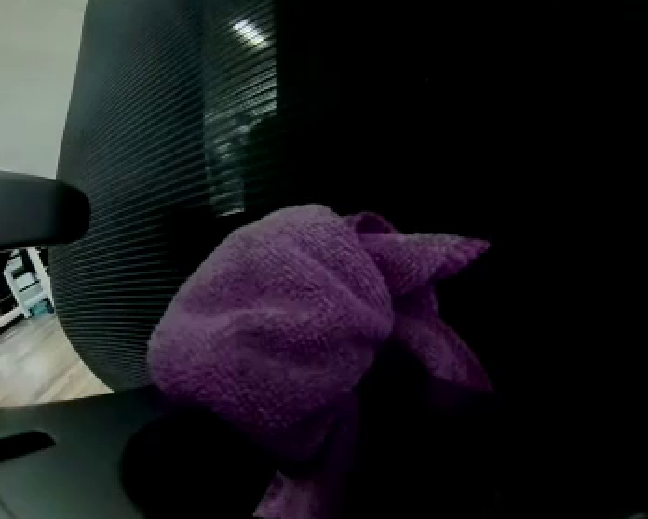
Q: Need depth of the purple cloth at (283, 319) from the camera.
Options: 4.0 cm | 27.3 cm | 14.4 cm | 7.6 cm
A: 7.6 cm
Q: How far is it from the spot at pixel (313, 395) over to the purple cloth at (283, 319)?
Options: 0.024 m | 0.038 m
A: 0.024 m
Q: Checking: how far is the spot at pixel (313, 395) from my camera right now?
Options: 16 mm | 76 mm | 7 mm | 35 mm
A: 76 mm
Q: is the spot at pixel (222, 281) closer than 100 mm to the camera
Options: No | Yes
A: Yes
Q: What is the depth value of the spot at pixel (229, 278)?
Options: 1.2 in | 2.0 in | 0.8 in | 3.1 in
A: 3.1 in
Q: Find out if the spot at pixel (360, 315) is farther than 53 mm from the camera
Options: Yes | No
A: Yes
